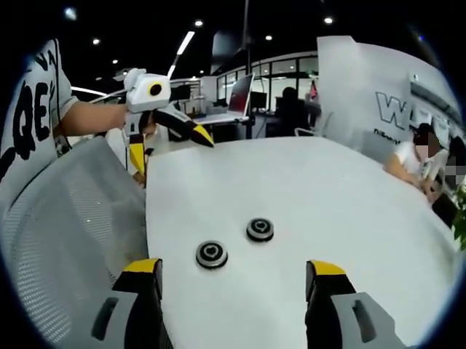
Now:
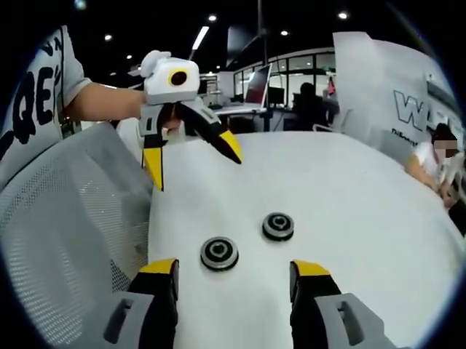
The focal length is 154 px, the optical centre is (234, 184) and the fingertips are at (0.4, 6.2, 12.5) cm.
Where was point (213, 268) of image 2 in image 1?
[207, 267]
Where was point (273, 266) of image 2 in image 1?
[257, 264]
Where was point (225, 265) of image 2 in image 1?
[217, 263]
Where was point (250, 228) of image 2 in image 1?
[235, 232]
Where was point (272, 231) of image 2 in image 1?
[255, 234]
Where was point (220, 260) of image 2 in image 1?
[213, 260]
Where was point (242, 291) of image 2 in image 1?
[232, 285]
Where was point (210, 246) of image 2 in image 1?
[203, 249]
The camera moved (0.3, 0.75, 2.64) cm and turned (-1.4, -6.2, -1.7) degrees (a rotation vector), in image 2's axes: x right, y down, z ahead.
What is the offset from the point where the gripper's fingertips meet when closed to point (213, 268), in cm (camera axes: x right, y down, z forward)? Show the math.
In image 1: (207, 267)
Lens distortion: too large to triangulate
Depth: about 15.1 cm
Right of the camera: about -2.3 cm
Down from the camera: about 9.4 cm
Offset = (right, down, depth) - fingertips = (-2.3, 9.4, 15.1) - (0.4, 6.2, 12.5) = (-2.7, 3.2, 2.6) cm
Between the fingers? no
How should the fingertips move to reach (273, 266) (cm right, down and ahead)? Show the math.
In image 1: (257, 264)
Lens distortion: too large to triangulate
Depth: about 15.8 cm
Right of the camera: about 4.5 cm
Down from the camera: about 9.7 cm
Offset = (right, down, depth) - fingertips = (4.5, 9.7, 15.8) - (0.4, 6.2, 12.5) = (4.1, 3.5, 3.3) cm
Between the fingers? no
